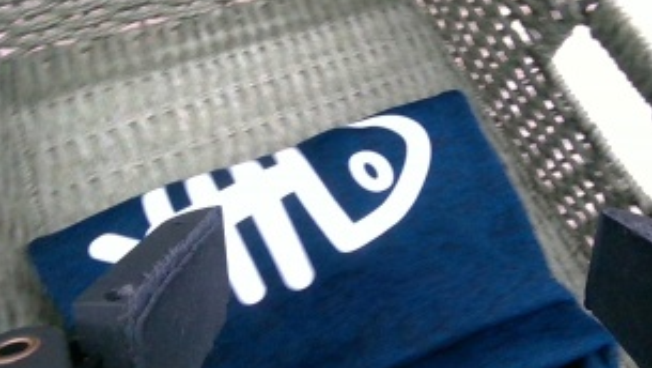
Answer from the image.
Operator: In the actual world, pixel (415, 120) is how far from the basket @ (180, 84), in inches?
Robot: Roughly 5.5 in in a straight line.
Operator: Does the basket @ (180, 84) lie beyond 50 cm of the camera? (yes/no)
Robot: no
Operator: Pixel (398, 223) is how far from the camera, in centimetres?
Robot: That's 23.4 cm.
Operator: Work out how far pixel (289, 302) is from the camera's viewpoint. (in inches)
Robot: 8.7 in.
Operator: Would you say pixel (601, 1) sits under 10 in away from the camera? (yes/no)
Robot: yes
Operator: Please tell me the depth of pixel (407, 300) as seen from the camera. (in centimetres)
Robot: I'd estimate 21.5 cm.
